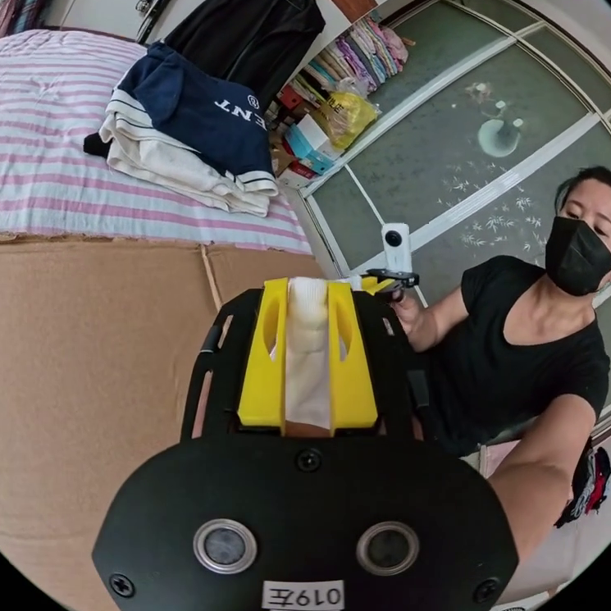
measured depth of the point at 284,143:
1.9m
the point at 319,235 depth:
2.5m
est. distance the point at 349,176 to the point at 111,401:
2.5m
